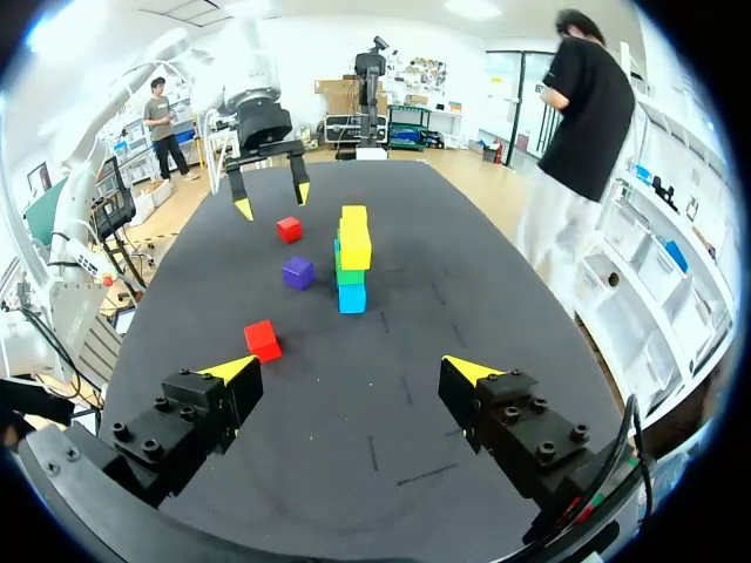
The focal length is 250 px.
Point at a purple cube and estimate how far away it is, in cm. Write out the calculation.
Pixel: (298, 270)
Edges: (283, 265), (312, 279)
Apparent size = sqrt((312 - 283)^2 + (279 - 265)^2) = 32 px
Actual size: about 4.2 cm
Distance = focal length * actual size / apparent size = 250 * 4.2 / 32 = 32.8 cm
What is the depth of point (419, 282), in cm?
34.2
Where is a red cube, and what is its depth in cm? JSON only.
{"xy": [259, 334], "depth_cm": 23.5}
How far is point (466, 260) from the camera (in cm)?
38.0
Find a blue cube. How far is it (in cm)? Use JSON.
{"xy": [353, 296], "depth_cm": 28.6}
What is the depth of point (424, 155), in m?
3.56
